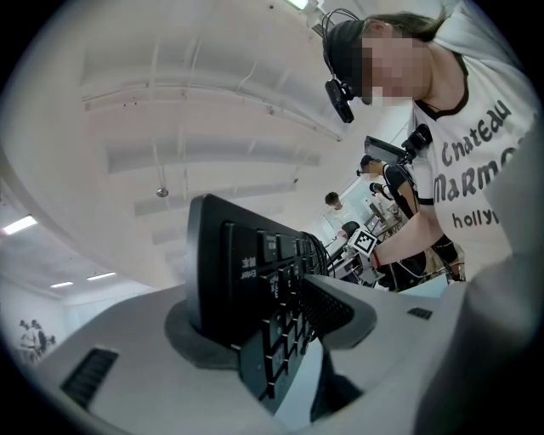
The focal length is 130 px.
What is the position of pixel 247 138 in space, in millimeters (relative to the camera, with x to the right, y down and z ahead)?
(-483, -1580, 2363)

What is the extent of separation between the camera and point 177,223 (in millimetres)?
3346

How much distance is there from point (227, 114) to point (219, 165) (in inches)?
44.72

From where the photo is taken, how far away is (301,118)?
245.6 cm

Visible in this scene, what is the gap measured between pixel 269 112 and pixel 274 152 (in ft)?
3.456

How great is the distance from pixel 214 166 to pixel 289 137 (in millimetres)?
1884

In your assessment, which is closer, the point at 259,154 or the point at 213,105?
the point at 213,105

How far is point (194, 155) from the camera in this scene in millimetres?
2060

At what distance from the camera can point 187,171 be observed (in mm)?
2313

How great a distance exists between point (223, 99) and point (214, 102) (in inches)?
5.34

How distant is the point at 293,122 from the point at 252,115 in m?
1.023

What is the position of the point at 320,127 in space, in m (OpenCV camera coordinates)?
(1.273, -2.323, 2.858)

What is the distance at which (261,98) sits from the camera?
1726mm

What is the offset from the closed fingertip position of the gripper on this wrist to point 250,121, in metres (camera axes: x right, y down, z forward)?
(-0.401, -1.814, 1.949)

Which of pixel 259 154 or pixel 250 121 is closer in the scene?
pixel 250 121

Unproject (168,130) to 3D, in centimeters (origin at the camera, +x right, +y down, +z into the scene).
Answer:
(-161.2, -133.8, 146.8)

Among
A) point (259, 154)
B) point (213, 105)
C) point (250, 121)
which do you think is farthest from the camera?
point (259, 154)

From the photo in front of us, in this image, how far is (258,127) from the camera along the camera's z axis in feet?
7.382

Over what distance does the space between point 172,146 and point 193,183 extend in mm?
1052

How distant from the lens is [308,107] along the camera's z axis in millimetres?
2254

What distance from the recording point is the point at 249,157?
2784 mm

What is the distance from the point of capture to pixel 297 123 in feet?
8.360

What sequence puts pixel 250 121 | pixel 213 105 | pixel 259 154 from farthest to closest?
pixel 259 154, pixel 250 121, pixel 213 105

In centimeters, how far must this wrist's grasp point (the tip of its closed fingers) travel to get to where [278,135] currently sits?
315.9
